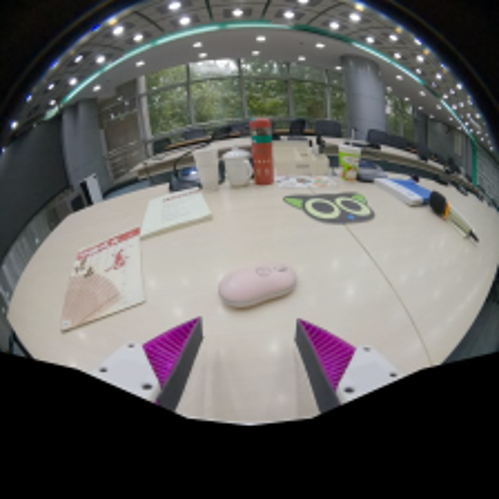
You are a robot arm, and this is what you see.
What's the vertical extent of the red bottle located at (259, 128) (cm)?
20.2

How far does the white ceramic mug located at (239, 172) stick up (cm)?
9.2

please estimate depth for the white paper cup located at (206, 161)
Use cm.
54.0

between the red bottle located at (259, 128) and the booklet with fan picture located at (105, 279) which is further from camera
red bottle

